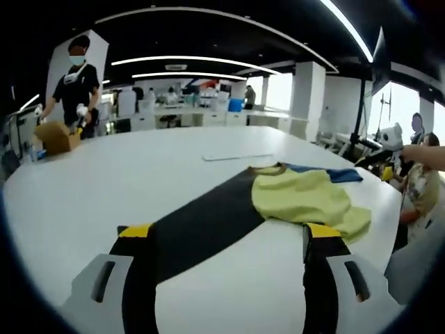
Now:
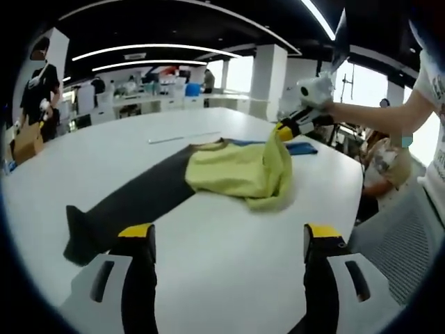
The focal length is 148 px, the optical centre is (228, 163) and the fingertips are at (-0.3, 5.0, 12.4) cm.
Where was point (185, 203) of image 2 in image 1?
[255, 231]
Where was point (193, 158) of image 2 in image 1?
[257, 183]
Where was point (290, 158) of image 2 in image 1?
[341, 186]
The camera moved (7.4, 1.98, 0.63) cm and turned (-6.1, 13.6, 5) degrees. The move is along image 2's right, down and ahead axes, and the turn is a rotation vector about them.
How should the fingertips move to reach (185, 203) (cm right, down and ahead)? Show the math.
In image 1: (255, 231)
Lens distortion: too large to triangulate
Depth by eye ≈ 24.5 cm
Right of the camera ≈ -7.5 cm
Down from the camera ≈ 7.0 cm
Offset = (right, down, depth) - fingertips = (-7.5, 7.0, 24.5) - (-0.3, 5.0, 12.4) = (-7.2, 2.0, 12.1) cm
Between the fingers? no
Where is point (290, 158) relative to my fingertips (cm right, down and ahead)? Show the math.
In image 1: (341, 186)
Lens distortion: too large to triangulate
Depth by eye ≈ 28.4 cm
Right of the camera ≈ 12.5 cm
Down from the camera ≈ -1.1 cm
Offset = (right, down, depth) - fingertips = (12.5, -1.1, 28.4) - (-0.3, 5.0, 12.4) = (12.8, -6.1, 16.0) cm
Between the fingers? no
